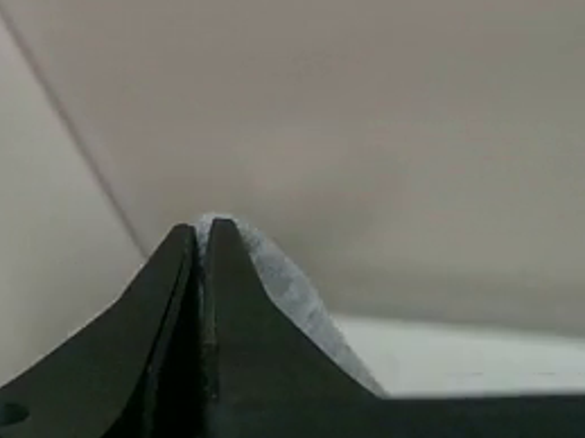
Which one's nearer, pixel [98, 28] or pixel [150, 328]? Reply in plain English.
Answer: Pixel [150, 328] is nearer.
I'm checking: pixel [55, 231] further than 50 cm from the camera?
Answer: Yes
How far is pixel [206, 134] from where the picture was taken? Reply in plain English.
Answer: Around 86.5 cm.
depth from camera for pixel [118, 107]
Reply in plain English.
Answer: Pixel [118, 107] sits about 90.5 cm away.
Could you work out the distance between pixel [394, 231] and pixel [91, 134]? Reply in plain English.
Answer: ~35.8 cm
Let me know the depth of pixel [394, 231]. Reply in plain English.
Answer: The camera is 82.9 cm from pixel [394, 231].
Say the depth of pixel [91, 134]. Reply in plain English.
Answer: I'd say 96.6 cm.
